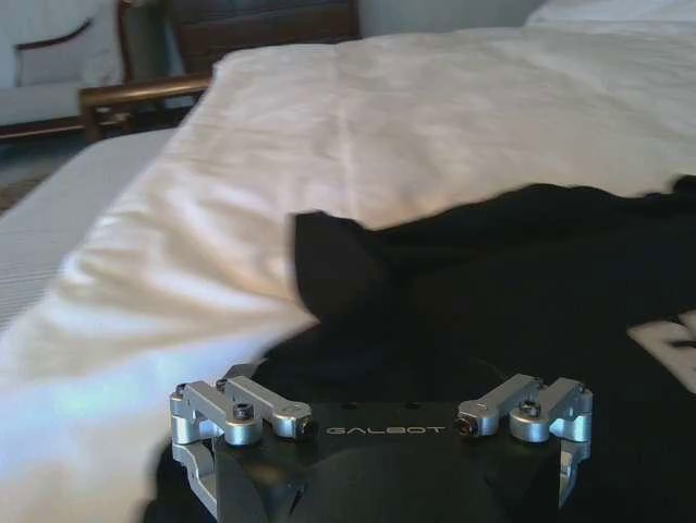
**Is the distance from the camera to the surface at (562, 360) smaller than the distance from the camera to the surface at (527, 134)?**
yes

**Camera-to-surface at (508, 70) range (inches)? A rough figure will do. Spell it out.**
thirty-one inches

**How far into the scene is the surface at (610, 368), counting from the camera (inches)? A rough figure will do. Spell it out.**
nine inches

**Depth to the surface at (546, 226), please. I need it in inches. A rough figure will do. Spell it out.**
twelve inches

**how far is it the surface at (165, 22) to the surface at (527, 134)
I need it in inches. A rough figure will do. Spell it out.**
one hundred sixteen inches

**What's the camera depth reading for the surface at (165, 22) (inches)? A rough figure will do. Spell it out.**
one hundred seven inches

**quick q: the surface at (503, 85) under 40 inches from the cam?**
yes

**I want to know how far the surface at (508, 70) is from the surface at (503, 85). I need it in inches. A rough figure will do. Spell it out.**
four inches

